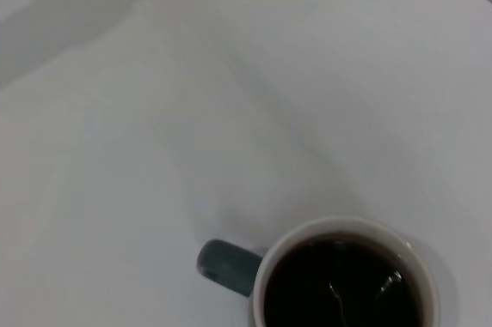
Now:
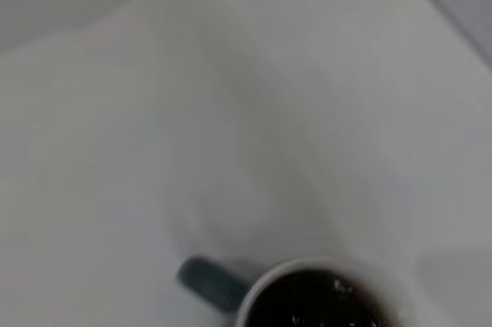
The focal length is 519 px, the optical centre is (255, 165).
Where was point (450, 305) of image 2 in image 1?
[489, 260]
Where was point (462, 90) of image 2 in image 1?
[476, 45]
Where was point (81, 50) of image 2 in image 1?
[96, 60]
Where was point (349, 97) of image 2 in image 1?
[360, 68]
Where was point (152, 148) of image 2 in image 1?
[171, 141]
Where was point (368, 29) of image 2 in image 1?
[372, 0]
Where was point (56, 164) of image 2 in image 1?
[82, 167]
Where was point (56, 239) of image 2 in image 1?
[88, 236]
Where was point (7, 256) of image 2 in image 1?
[44, 257]
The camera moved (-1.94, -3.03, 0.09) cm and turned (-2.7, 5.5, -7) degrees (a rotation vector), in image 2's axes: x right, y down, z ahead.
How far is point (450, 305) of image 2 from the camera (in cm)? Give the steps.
In image 1: (489, 260)
Lens distortion: small
Without the rotation = (489, 260) rotated by (2.7, -5.5, 7) degrees = (419, 256)
Disparity in y = 256 - 305 = -49 px
Pixels from centre = 256 - 165 = 91 px
Depth = (focal length * move down - pixels from centre * move ahead) / disparity = (519 * (-3.03) - 91 * 0.09) / (-49) = (-1572.57 - 8.19) / (-49) = -1580.76 / (-49) = 32.3 cm
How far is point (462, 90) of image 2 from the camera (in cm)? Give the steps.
In image 1: (476, 45)
Lens distortion: small
Without the rotation = (476, 45) rotated by (2.7, -5.5, 7) degrees = (435, 48)
Disparity in y = 48 - 90 = -42 px
Pixels from centre = 48 - 165 = -117 px
Depth = (focal length * move down - pixels from centre * move ahead) / disparity = (519 * (-3.03) - (-117) * 0.09) / (-42) = (-1572.57 - (-10.53)) / (-42) = -1562.04 / (-42) = 37.2 cm
